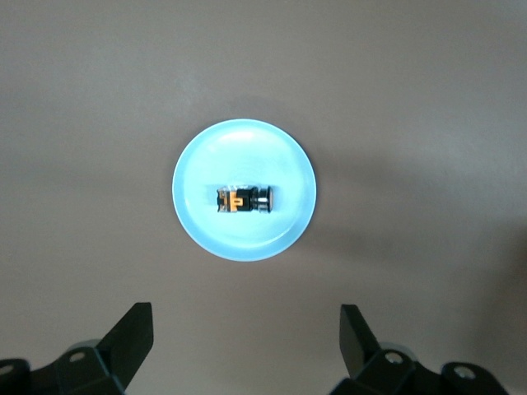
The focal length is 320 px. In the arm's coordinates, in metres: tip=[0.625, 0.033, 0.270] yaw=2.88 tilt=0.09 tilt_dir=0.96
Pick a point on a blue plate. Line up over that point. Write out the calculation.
Blue plate: pixel (244, 147)
Spot straight below the gripper: (264, 213)
Gap right in the picture ~ -0.024 m
Gap up in the picture ~ 0.087 m
Picture right, in the arm's axes = (cos(yaw), sin(yaw)) = (cos(2.88), sin(2.88)) = (-0.966, 0.259)
Picture up, in the arm's axes = (-sin(yaw), cos(yaw)) = (-0.259, -0.966)
Move = gap right * picture right + gap up * picture up = -0.024 * (-0.966, 0.259) + 0.087 * (-0.259, -0.966) = (0.001, -0.090) m
Goal = tip + move = (0.625, 0.033) + (0.001, -0.090) = (0.626, -0.057) m
Distance to move = sqrt(0.001**2 + (-0.090)**2) = 0.090 m
Lined up before the move (within 0.02 m)? 0.090 >= 0.02, so no
